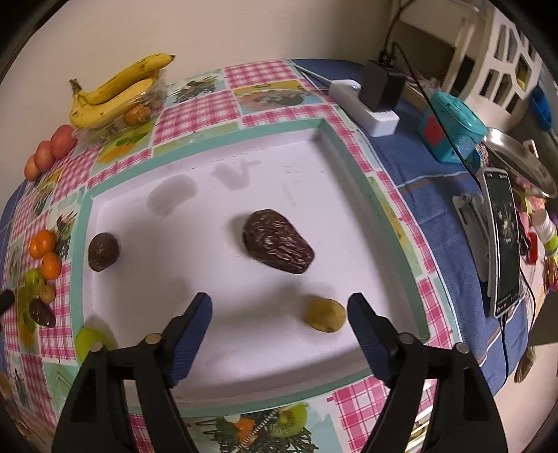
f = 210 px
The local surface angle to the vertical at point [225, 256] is 89°.
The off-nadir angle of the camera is 27°.
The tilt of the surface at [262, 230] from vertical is 81°.
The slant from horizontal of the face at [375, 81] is 90°.
